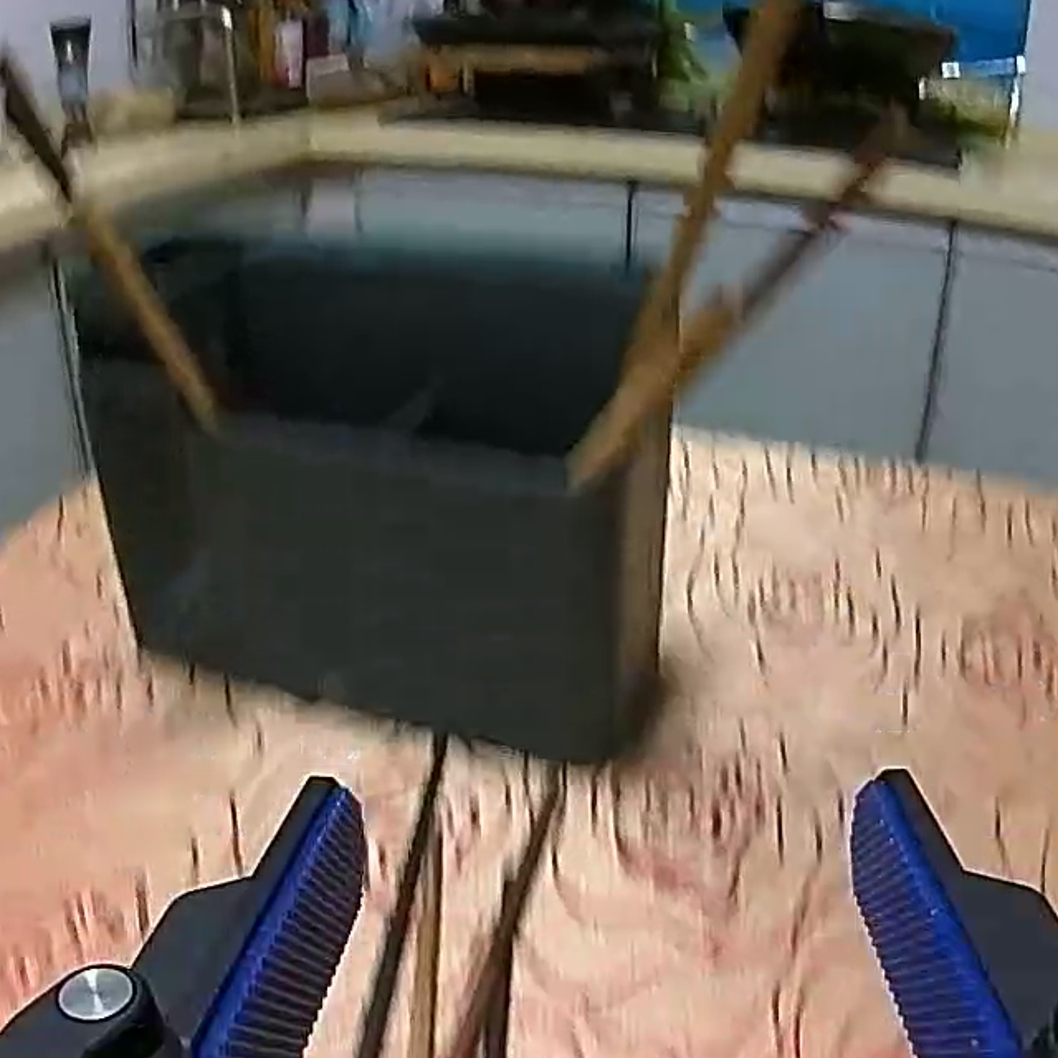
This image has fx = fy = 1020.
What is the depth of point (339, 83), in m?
1.415
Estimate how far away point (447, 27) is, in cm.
123.8
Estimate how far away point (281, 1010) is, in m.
0.088
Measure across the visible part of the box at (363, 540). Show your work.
Actual size ≈ 16.4 cm
Edge pixels: (355, 707), (378, 248)
Size in the image = √((378 − 355)² + (707 − 248)²) = 460 px
